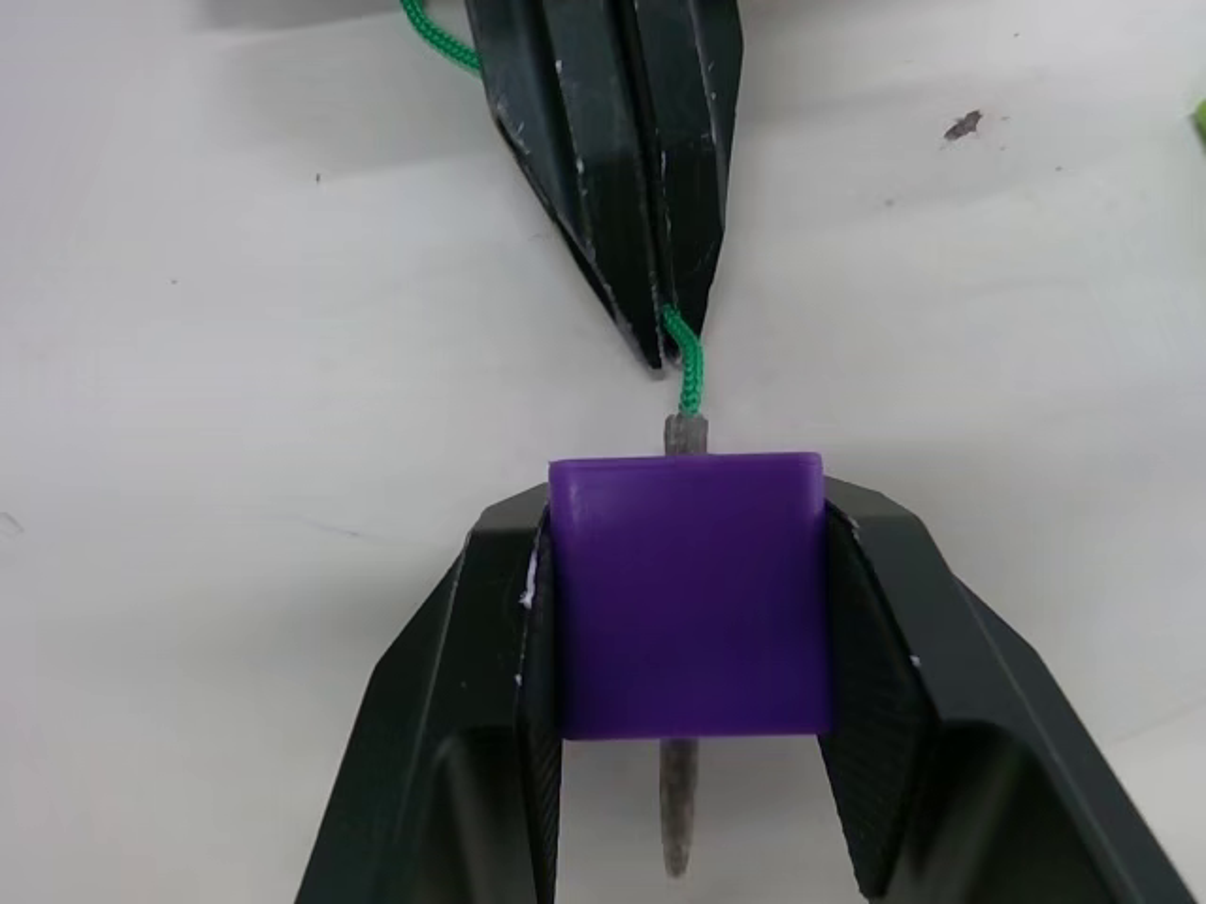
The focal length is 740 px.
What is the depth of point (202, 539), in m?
0.102
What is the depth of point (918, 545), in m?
0.072
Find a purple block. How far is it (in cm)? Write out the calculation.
Location: (692, 629)
Opposite edges: (685, 458), (694, 735)
Size in pixels = sqrt((694 - 685)^2 + (735 - 458)^2) = 277 px
Actual size ≈ 2.9 cm
Distance = focal length * actual size / size in pixels = 740 * 2.9 / 277 = 7.7 cm
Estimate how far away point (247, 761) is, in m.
0.095
